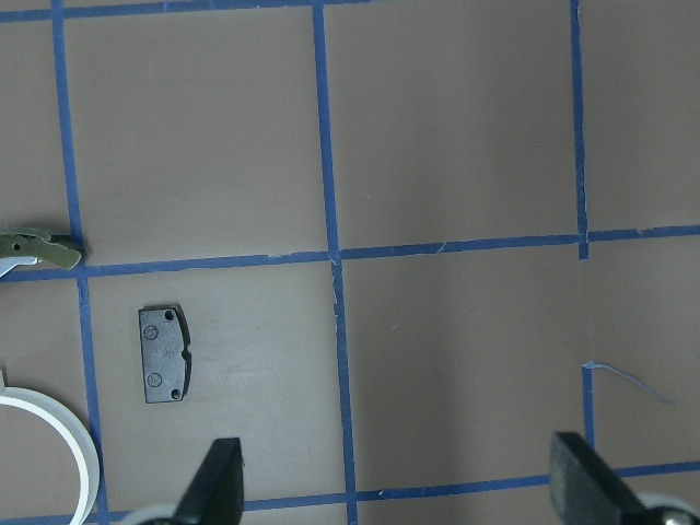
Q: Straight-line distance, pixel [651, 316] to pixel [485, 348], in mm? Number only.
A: 169
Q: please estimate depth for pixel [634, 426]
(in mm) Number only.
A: 507
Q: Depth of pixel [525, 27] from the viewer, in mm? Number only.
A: 482
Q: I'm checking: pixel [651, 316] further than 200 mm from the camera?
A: Yes
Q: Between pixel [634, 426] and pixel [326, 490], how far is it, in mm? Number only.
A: 314
